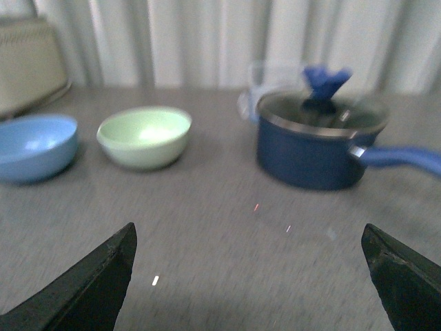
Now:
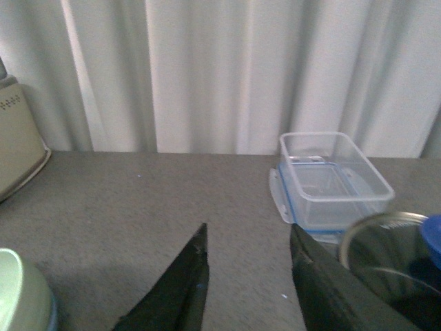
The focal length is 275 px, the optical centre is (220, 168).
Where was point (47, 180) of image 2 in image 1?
[68, 99]
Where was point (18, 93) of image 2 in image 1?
[47, 27]
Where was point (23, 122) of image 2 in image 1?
[50, 51]
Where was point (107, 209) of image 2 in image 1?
[114, 112]
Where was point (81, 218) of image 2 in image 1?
[94, 116]
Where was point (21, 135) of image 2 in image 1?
[49, 61]
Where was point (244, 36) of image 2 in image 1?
out of view
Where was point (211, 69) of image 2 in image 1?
[197, 10]
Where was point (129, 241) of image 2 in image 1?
hidden
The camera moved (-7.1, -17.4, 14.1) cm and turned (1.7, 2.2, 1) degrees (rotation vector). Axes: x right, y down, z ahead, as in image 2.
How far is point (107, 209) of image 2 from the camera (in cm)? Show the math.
In image 1: (114, 112)
Lens distortion: small
Corrected for the turn = (114, 112) rotated by (-1.7, -2.2, -1) degrees = (101, 122)
Parallax in y = 122 - 209 = -87 px
Pixels from centre = 122 - 168 = -46 px
Depth = (focal length * move down - pixels from centre * move ahead) / parallax = (275 * (-17.4) - (-46) * 14.1) / (-87) = (-4785 - (-648.6)) / (-87) = -4136.4 / (-87) = 47.5 cm
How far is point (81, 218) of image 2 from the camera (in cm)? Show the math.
In image 1: (94, 116)
Lens distortion: small
Corrected for the turn = (94, 116) rotated by (-1.7, -2.2, -1) degrees = (81, 126)
Parallax in y = 126 - 218 = -92 px
Pixels from centre = 126 - 168 = -42 px
Depth = (focal length * move down - pixels from centre * move ahead) / parallax = (275 * (-17.4) - (-42) * 14.1) / (-92) = (-4785 - (-592.2)) / (-92) = -4192.8 / (-92) = 45.6 cm
